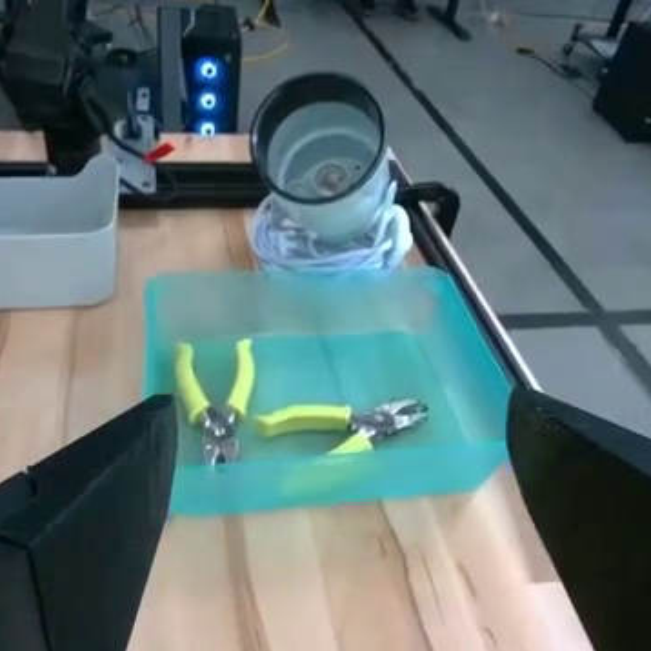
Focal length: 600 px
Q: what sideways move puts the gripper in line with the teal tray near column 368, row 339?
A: right: 5.2 cm
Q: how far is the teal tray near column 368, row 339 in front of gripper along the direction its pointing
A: approx. 39.9 cm
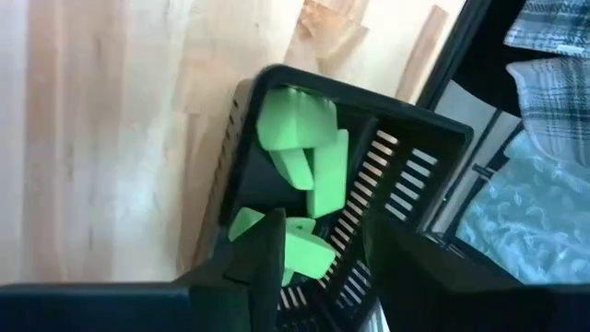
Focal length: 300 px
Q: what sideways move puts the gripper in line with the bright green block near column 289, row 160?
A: left: 1.4 cm
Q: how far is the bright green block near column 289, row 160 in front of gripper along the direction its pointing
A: approx. 3.9 cm
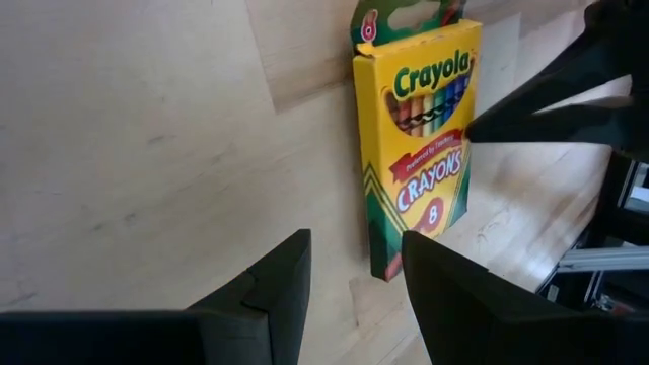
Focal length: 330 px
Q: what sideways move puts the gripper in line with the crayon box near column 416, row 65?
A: right: 2.2 cm
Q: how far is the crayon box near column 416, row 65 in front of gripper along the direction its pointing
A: approx. 3.0 cm
